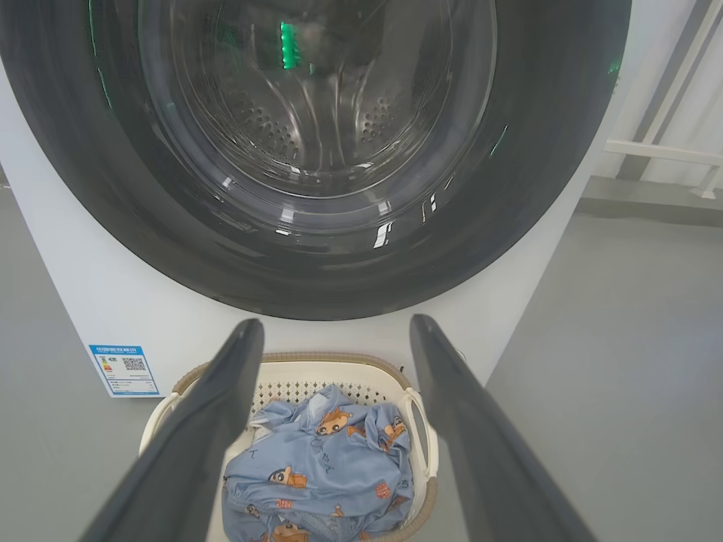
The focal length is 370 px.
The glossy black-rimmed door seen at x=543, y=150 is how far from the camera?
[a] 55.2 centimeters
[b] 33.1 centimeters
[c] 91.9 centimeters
b
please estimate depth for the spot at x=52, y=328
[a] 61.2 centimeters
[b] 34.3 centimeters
a
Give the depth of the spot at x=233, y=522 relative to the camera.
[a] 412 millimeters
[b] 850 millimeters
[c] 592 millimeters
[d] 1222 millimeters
a
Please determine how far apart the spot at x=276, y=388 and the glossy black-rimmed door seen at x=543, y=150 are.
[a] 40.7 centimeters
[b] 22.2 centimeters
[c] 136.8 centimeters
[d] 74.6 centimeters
a
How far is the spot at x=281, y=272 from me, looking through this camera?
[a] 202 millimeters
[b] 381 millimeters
b
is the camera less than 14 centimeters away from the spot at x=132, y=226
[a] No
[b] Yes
a
